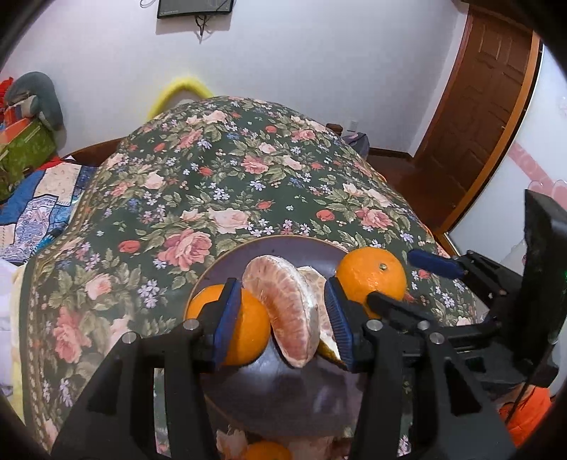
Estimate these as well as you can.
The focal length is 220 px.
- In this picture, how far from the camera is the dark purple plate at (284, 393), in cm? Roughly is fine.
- 14 cm.
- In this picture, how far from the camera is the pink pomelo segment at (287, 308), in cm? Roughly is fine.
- 16 cm.
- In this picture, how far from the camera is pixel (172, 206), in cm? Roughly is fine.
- 28 cm.
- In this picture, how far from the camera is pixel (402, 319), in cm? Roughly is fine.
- 11 cm.
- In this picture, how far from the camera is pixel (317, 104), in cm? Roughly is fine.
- 134 cm.
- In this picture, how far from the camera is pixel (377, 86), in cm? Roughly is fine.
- 131 cm.
